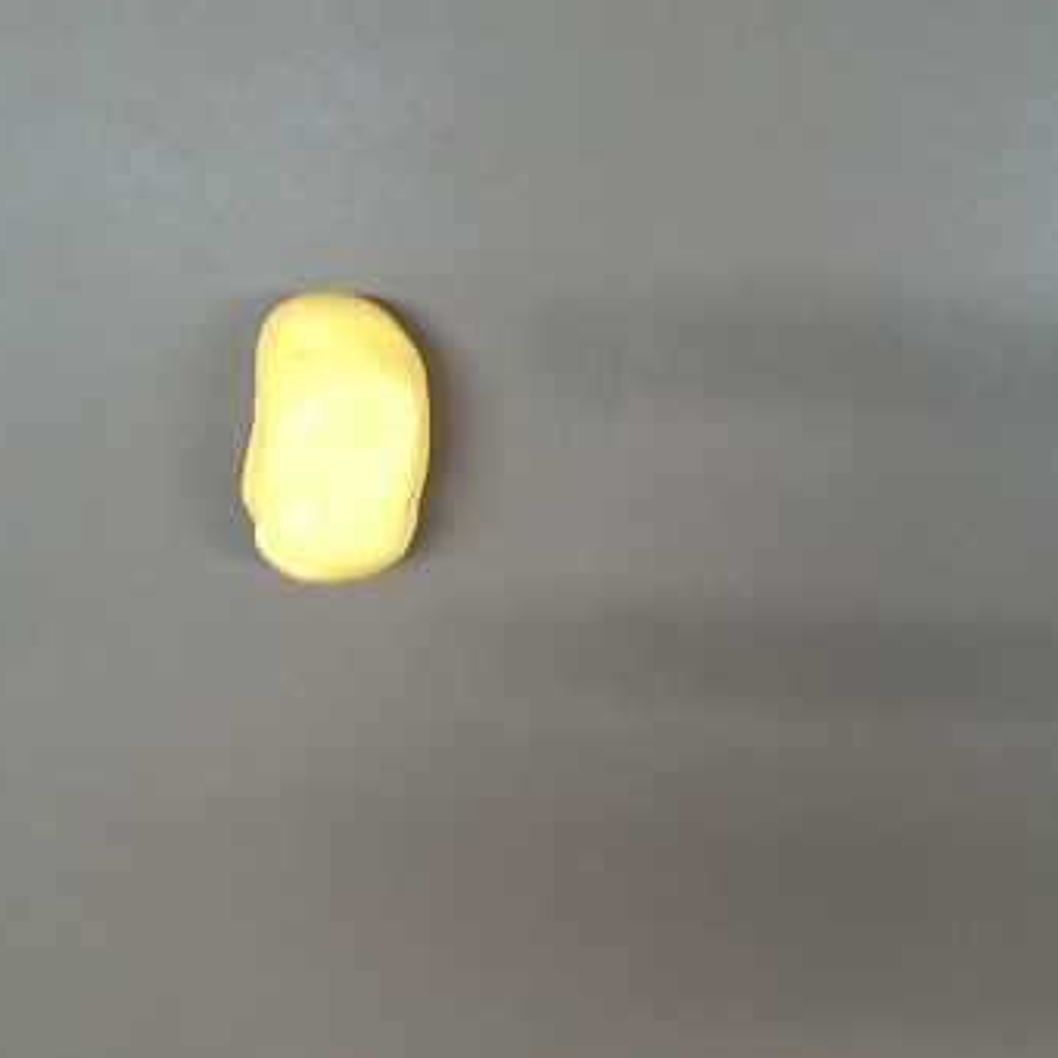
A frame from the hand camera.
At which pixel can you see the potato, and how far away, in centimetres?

x=337, y=443, 36.3 cm

